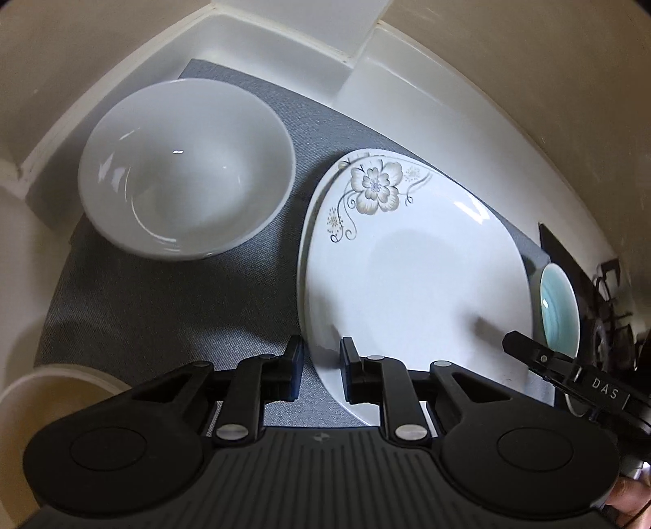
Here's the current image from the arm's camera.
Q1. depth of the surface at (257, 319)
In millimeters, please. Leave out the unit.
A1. 177

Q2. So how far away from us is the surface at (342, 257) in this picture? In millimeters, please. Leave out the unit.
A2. 185

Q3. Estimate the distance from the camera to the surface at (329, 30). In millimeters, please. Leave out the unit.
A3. 192

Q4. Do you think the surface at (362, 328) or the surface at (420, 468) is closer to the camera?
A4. surface at (420, 468)

